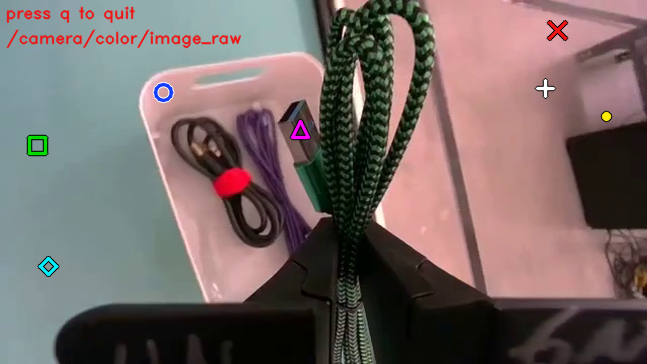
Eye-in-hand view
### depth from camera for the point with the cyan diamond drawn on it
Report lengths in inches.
9.3

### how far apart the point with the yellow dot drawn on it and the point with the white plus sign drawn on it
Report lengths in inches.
22.9

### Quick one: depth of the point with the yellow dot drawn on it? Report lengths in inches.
80.6

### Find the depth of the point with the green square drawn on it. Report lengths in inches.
9.6

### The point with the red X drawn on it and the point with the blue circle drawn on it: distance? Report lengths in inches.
96.8

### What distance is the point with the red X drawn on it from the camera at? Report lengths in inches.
77.3

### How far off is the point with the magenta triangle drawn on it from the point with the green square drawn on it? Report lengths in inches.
9.8

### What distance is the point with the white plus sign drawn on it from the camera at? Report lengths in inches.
72.4

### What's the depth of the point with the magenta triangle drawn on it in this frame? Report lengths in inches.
4.0

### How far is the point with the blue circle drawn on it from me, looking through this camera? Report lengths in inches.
9.3

